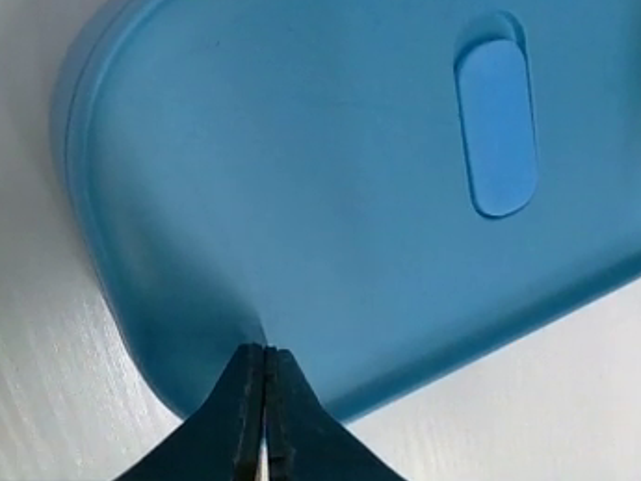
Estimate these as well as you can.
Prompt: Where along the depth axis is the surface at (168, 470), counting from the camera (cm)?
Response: It's roughly 8.1 centimetres from the lens.

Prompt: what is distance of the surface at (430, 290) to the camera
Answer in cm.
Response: Approximately 16.8 centimetres.

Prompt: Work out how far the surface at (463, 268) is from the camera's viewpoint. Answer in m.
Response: Maybe 0.171 metres.

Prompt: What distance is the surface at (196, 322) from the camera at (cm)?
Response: The surface at (196, 322) sits about 14.1 centimetres away.

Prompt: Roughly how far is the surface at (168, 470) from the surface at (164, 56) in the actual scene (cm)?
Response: About 7.4 centimetres.

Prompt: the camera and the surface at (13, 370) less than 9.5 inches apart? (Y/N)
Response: Y

